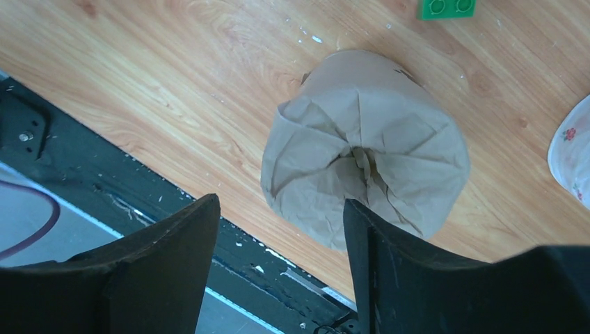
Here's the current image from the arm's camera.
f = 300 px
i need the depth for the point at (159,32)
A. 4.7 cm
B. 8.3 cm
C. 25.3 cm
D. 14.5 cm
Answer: C. 25.3 cm
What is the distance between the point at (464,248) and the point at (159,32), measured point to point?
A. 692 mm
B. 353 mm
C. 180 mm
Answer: B. 353 mm
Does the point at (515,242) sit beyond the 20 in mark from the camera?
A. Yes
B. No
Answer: B. No
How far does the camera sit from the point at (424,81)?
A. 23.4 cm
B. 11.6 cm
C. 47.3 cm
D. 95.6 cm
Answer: A. 23.4 cm
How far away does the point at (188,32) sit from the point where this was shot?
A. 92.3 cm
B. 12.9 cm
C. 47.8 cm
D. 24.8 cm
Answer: D. 24.8 cm
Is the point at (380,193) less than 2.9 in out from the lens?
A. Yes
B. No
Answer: B. No
